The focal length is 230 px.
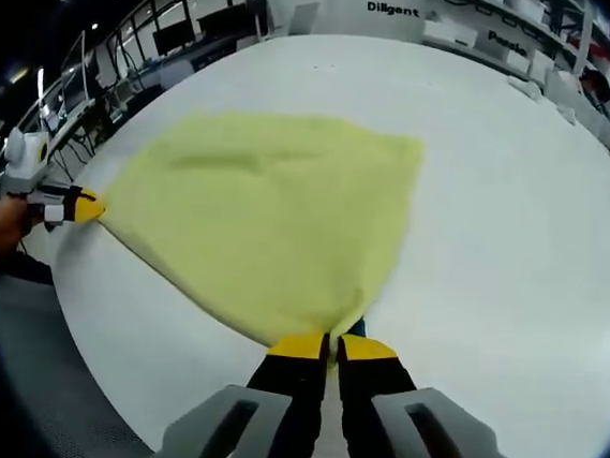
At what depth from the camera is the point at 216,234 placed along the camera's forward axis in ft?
0.53

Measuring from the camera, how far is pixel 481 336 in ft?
0.33

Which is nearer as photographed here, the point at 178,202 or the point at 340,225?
the point at 340,225

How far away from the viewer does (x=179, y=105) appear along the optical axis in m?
0.38

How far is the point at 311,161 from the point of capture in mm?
194

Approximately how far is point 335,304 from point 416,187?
120mm

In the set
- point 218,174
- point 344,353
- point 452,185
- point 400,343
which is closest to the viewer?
point 344,353

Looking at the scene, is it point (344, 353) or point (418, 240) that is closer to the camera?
point (344, 353)

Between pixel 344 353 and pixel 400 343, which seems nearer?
pixel 344 353

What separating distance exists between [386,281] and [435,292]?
3.4cm

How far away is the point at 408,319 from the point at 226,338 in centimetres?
11.2

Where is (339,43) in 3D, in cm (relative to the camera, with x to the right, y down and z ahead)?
(10.0, -62.3, 56.4)

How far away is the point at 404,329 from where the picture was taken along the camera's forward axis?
0.11 m

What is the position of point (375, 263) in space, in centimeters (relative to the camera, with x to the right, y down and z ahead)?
(4.4, 2.2, 13.6)

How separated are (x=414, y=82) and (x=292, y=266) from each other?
0.40 metres

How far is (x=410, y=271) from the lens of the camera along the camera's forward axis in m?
0.13

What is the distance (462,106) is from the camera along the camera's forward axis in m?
0.26

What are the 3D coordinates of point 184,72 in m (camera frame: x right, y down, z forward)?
(-1.148, -1.438, 1.506)

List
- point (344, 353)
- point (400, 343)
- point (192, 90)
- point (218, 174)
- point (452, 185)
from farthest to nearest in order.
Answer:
point (192, 90)
point (218, 174)
point (452, 185)
point (400, 343)
point (344, 353)

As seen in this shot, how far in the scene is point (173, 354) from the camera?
11.9 centimetres

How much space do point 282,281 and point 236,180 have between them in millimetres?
105

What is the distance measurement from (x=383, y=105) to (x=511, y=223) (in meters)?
0.22

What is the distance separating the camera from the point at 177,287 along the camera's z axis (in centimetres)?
14.7
